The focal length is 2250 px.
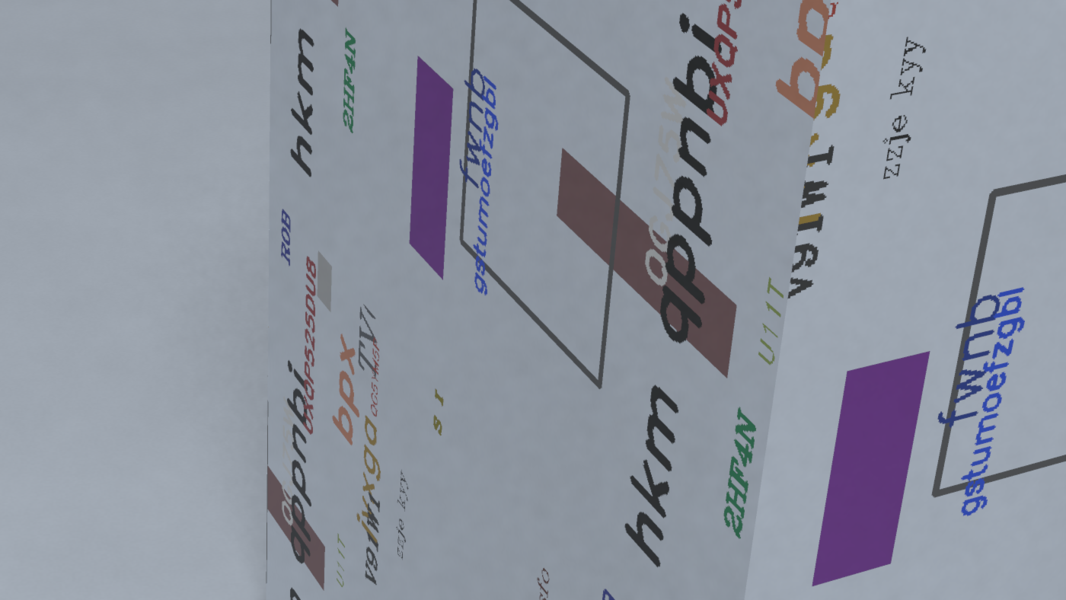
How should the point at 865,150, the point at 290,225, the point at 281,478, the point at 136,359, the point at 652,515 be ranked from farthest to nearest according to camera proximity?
1. the point at 136,359
2. the point at 281,478
3. the point at 290,225
4. the point at 652,515
5. the point at 865,150

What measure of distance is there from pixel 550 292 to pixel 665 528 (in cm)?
3.8

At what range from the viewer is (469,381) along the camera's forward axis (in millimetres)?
339

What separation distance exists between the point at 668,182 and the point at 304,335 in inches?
5.53

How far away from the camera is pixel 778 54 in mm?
247

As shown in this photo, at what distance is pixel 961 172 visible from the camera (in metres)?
0.258

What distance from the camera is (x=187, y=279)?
22.54 inches

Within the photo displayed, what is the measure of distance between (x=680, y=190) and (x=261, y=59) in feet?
1.421

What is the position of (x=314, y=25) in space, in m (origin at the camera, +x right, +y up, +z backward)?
(-0.036, 0.045, -0.368)

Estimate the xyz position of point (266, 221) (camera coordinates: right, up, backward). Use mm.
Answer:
(-71, 21, -601)

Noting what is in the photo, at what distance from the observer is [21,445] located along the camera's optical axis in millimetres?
505

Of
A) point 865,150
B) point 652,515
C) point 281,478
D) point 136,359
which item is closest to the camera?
point 865,150

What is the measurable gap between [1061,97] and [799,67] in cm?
3.6

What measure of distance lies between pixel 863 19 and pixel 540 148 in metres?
0.073

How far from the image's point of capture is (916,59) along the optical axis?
0.807 ft

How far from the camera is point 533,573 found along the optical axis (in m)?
0.331

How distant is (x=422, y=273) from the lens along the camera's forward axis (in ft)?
1.139

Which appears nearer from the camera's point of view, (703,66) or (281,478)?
(703,66)

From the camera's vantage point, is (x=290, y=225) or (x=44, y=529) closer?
(x=290, y=225)

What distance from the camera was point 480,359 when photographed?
0.334m

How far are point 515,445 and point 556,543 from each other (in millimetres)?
16

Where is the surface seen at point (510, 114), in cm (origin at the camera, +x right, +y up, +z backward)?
(-0.3, 2.5, -30.9)

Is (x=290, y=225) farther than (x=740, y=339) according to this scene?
Yes
